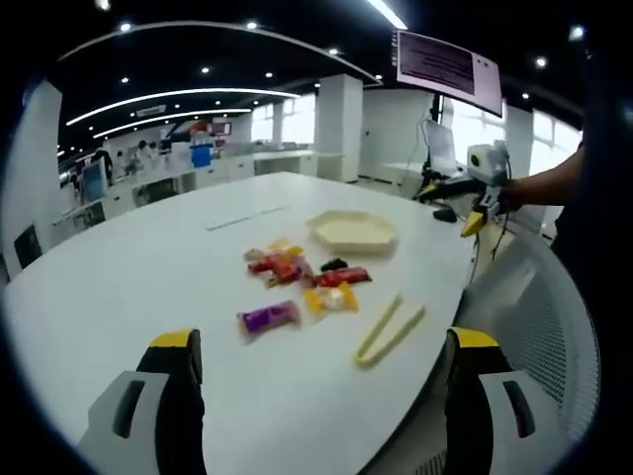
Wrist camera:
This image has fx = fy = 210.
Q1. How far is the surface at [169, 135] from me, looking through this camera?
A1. 449.3 centimetres

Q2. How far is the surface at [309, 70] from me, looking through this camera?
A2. 357.6 centimetres

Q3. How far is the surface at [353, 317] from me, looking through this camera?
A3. 27.6 centimetres

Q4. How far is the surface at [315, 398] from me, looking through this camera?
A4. 16.9 centimetres

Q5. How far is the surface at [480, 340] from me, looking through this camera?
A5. 7.6 centimetres

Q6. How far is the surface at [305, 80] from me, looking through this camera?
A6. 412.5 centimetres

